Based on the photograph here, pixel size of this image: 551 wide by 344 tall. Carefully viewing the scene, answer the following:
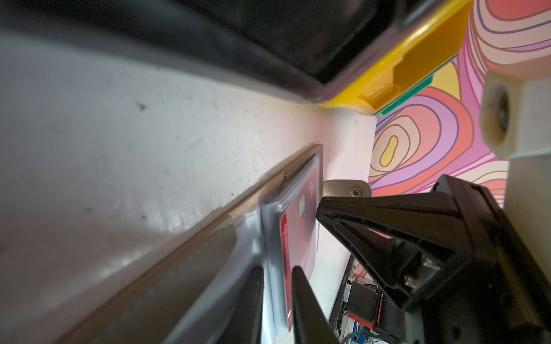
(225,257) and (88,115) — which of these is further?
(225,257)

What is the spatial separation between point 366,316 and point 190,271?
45.5 cm

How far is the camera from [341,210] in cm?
13.2

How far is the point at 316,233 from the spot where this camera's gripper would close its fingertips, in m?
0.069

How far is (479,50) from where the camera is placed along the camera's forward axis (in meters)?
0.450

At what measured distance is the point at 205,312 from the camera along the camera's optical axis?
0.067m

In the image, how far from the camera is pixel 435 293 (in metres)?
0.108

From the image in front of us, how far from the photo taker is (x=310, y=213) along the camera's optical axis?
131 millimetres

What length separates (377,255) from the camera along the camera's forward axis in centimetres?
13.9

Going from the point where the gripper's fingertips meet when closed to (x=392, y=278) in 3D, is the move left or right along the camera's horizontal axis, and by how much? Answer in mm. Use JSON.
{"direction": "right", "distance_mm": 77}

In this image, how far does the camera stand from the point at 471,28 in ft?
1.469

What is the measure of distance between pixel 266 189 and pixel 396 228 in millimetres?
78

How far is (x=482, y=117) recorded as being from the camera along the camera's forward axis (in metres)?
0.091

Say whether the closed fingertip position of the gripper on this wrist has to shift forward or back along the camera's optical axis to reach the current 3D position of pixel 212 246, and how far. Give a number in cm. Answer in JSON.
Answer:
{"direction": "back", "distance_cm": 2.6}

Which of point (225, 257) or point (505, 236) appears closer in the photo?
point (225, 257)

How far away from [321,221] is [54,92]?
143 mm

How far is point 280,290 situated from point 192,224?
0.216 ft

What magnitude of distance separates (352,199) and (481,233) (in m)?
0.064

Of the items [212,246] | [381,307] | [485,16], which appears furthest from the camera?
[485,16]

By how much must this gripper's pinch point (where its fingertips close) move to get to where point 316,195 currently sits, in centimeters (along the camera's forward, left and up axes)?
(5.2, -3.1, 3.2)

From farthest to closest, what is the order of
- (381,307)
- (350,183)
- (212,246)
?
1. (381,307)
2. (350,183)
3. (212,246)

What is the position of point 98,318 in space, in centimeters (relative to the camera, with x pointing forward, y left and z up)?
(4.4, 4.1, -3.2)

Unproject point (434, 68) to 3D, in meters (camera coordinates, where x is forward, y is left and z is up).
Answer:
(0.132, -0.108, 0.065)

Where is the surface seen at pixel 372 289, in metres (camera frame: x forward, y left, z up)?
(0.403, -0.201, -0.235)

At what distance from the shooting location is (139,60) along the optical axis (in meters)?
0.043

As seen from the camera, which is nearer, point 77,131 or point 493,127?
point 77,131

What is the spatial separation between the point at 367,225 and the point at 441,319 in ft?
0.187
